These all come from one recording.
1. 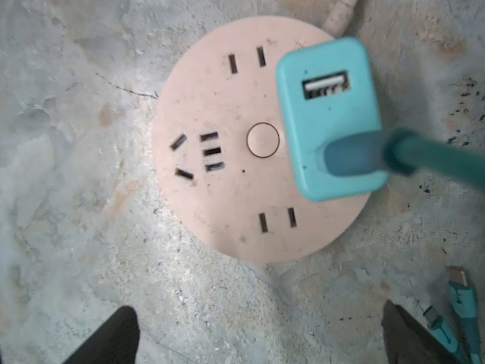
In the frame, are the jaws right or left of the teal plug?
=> left
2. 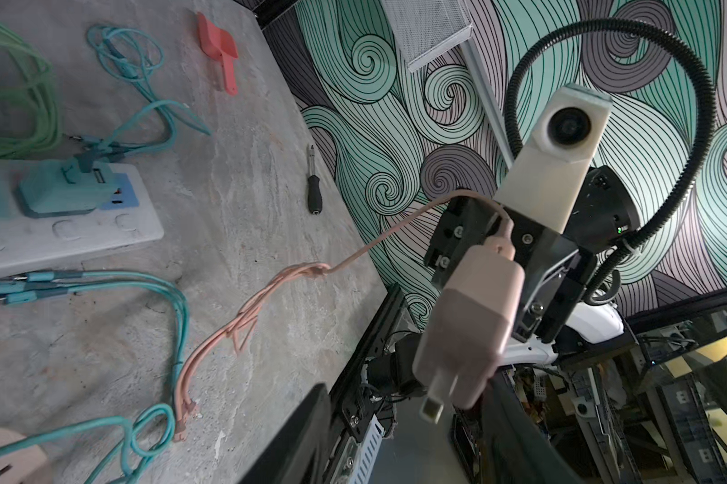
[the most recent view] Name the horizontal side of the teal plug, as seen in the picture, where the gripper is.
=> right
